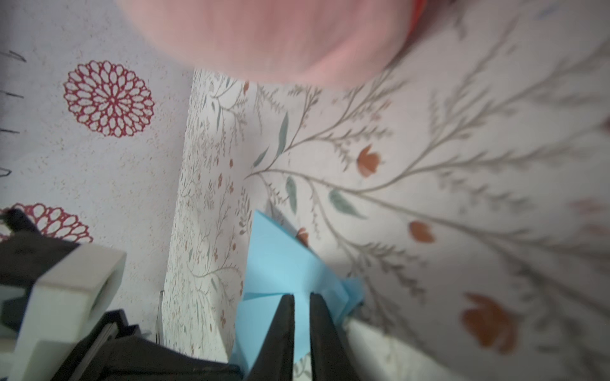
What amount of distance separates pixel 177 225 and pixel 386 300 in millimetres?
532

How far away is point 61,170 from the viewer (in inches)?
19.57

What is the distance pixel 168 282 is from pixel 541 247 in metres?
0.64

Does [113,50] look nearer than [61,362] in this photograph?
No

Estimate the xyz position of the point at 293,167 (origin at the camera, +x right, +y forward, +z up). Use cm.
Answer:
(-0.6, 12.9, 1.0)

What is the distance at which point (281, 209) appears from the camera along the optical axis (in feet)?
0.44

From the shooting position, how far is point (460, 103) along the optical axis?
62 millimetres

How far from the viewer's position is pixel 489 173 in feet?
0.18

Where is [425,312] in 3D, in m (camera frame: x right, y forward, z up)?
(0.036, 0.063, -0.035)

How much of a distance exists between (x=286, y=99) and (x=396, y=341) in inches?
5.26

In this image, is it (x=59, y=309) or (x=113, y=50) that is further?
(x=113, y=50)

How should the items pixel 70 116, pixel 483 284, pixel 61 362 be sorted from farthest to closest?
pixel 70 116
pixel 61 362
pixel 483 284

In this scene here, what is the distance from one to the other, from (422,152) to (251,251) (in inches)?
5.08

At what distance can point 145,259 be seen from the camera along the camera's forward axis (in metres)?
0.61

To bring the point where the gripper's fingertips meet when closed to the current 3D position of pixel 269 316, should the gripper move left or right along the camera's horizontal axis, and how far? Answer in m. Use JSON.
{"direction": "left", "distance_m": 0.020}

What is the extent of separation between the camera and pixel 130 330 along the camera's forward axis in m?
0.17

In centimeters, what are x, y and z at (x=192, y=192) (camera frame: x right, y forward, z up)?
(-20.5, 39.4, -1.3)

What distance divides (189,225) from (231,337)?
0.858ft

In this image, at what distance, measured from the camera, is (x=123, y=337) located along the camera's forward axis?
0.14 m

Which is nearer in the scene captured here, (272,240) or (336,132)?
(336,132)

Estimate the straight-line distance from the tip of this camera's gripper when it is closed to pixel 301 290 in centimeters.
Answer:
1.3

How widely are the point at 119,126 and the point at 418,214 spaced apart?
71.4 cm

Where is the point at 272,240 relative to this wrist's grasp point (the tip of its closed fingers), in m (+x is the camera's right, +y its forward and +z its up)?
(-0.018, 0.040, 0.018)

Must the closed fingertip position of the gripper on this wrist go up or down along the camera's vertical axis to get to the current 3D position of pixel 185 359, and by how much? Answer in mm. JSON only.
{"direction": "down", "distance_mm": 57}

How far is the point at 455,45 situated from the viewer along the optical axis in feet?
0.21

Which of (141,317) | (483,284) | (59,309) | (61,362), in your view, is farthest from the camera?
(141,317)

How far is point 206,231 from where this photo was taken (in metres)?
0.28
